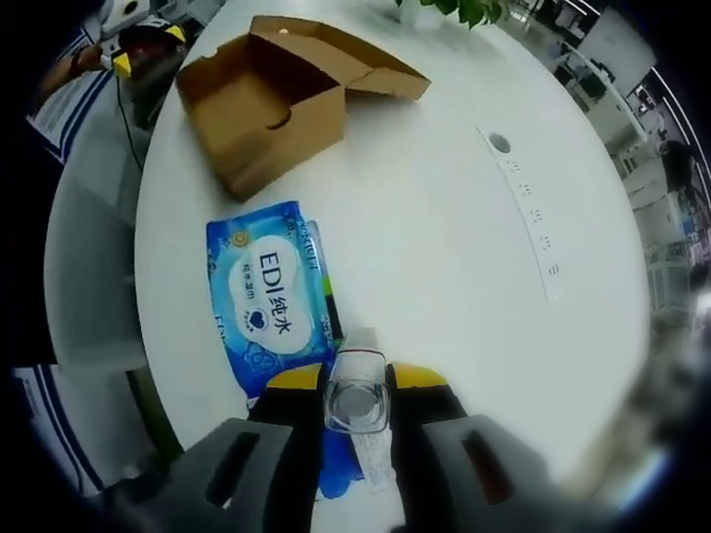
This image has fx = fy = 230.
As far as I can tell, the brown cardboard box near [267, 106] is 28.3 cm from the camera.
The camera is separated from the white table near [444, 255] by 25.0 cm.
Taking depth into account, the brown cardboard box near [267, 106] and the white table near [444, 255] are 33.5 cm apart.
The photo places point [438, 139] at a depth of 28.1 cm.
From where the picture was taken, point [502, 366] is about 22.7 cm away.
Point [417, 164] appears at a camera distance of 27.1 cm.
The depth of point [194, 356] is 21.8 cm.
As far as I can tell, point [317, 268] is 20.7 cm from the camera.
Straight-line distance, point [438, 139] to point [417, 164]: 6.3 cm.
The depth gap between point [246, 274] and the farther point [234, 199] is 5.1 cm.
